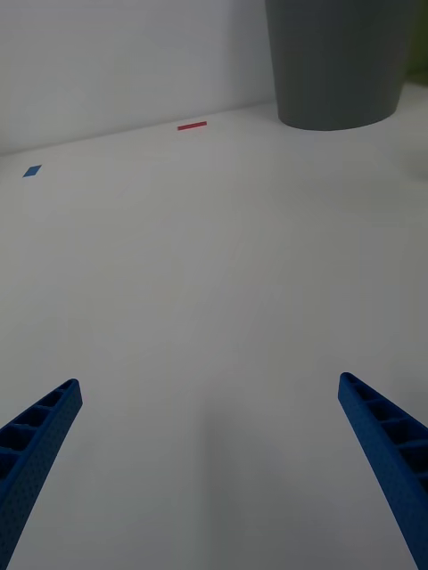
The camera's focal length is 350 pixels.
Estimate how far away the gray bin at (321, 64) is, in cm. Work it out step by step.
Physical size ≈ 15.5 cm
Edge pixels: (273, 65), (406, 65)
Apparent size = 406 − 273 = 133 px
Distance = focal length × physical size / apparent size = 350 × 15.5 / 133 = 40.8 cm
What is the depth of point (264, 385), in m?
0.195
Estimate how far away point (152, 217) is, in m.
0.350
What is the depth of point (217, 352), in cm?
21.7
